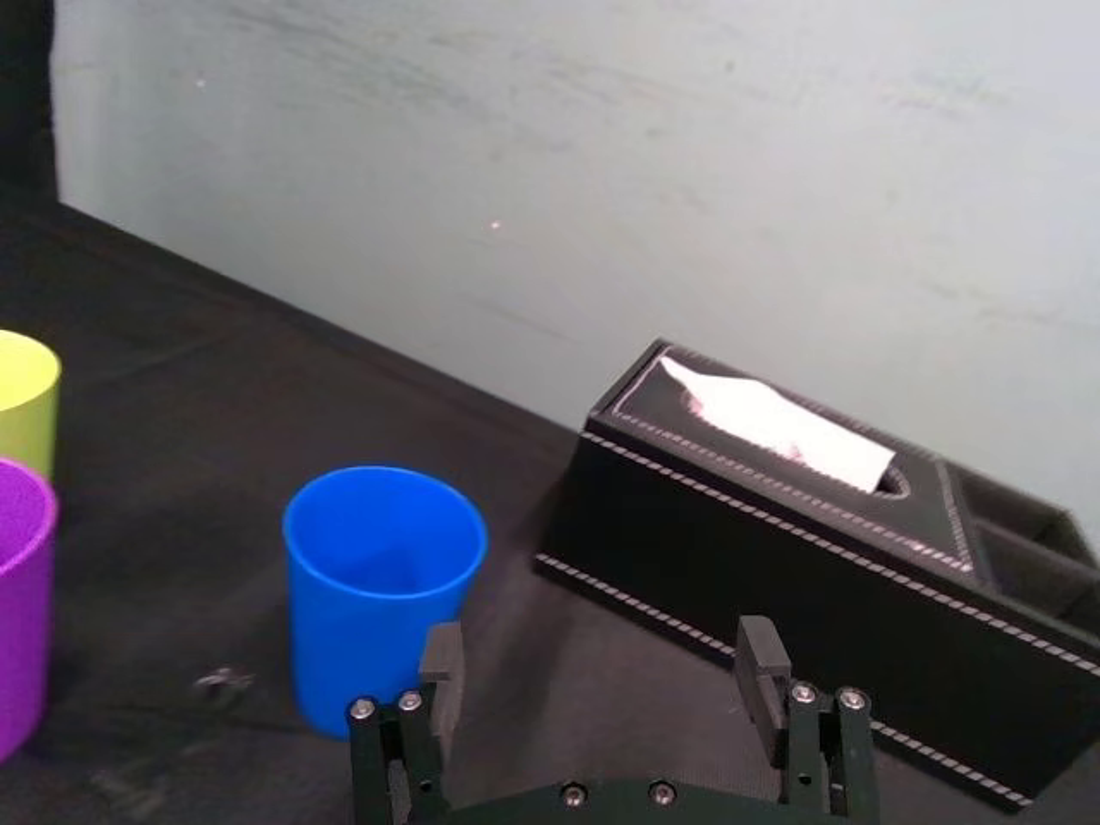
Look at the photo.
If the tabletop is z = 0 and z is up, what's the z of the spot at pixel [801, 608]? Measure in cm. about 5.1 centimeters
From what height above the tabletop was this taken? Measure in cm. about 23.0 centimeters
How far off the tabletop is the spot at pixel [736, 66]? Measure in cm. about 24.9 centimeters
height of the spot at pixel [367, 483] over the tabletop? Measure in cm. about 7.5 centimeters
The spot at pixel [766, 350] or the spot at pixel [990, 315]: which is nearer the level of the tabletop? the spot at pixel [766, 350]
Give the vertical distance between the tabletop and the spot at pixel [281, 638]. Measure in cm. about 0.0 centimeters
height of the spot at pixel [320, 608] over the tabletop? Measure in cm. about 6.8 centimeters
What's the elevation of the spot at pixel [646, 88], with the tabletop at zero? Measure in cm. about 21.0 centimeters
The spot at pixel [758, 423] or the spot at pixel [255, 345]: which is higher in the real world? the spot at pixel [758, 423]
